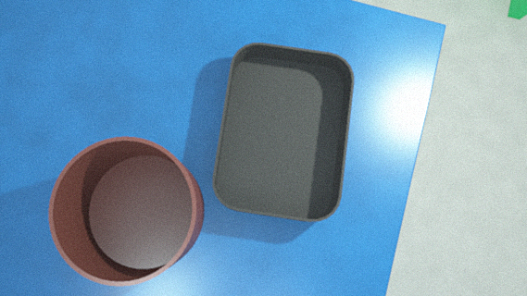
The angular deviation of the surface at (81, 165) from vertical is 0°.
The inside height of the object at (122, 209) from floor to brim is 132 millimeters.
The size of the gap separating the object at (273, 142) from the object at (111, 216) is 18 millimeters.
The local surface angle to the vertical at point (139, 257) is 90°.
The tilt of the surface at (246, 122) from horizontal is 0°.
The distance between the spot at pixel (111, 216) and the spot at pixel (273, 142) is 244 millimeters.
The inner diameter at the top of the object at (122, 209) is 153 millimeters.
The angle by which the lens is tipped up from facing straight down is 9°.
